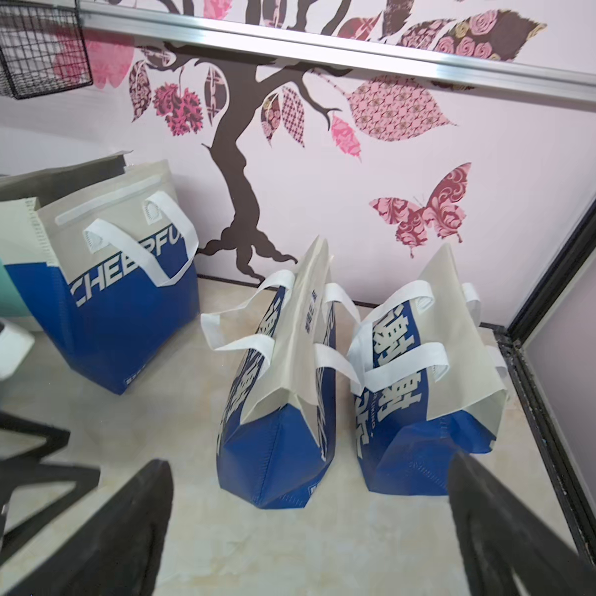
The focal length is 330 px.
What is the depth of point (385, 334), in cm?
46.6
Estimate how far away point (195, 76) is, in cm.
53.1
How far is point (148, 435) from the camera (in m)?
0.475
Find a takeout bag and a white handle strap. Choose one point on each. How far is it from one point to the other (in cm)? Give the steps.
Takeout bag: at (276, 437), depth ≈ 34.2 cm
White handle strap: at (283, 278), depth ≈ 38.2 cm
Offset across the image ≈ 15.3 cm
Depth offset = 38.2 − 34.2 = 4.0 cm
Distance = √(offset across the image² + depth offset²) = √(15.3² + 4.0²) = 15.8 cm
